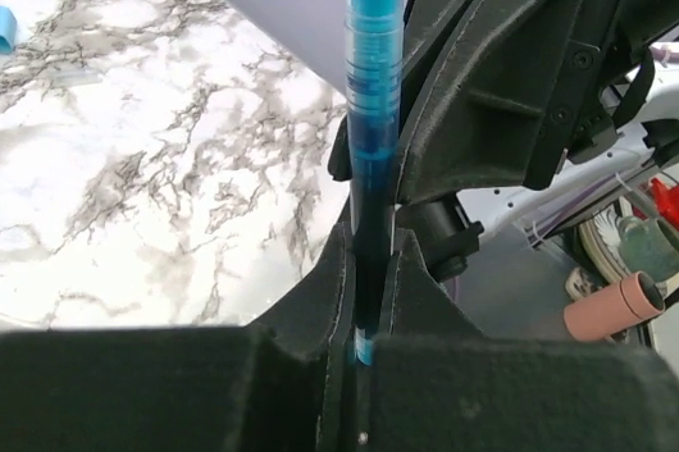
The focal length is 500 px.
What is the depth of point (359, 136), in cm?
9.7
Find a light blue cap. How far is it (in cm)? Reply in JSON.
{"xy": [0, 27], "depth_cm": 43.6}
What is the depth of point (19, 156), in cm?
40.6
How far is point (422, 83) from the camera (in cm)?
11.6
